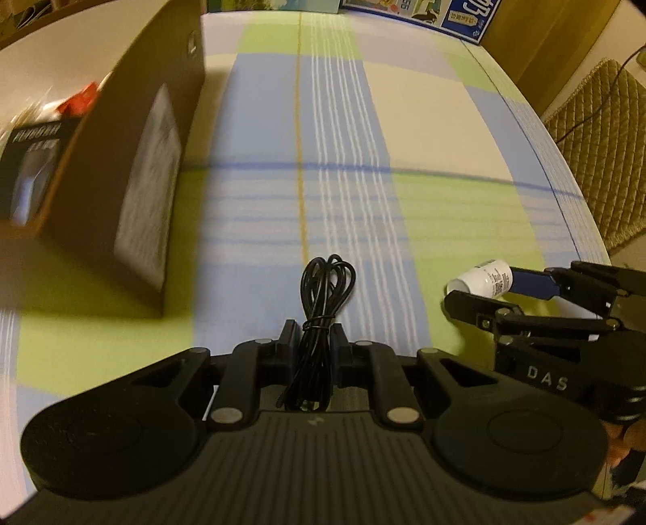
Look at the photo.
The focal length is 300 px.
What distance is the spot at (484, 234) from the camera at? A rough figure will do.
Approx. 225 millimeters.

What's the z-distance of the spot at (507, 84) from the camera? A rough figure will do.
Approx. 368 millimeters.

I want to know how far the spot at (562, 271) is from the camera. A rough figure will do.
Approx. 166 millimeters.

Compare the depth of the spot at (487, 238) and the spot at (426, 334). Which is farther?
The spot at (487, 238).

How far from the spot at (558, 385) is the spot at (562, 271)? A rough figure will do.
Approx. 128 millimeters.

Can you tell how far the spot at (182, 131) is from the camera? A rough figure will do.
Approx. 198 millimeters.

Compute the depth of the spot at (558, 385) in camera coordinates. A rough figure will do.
Approx. 80 millimeters.

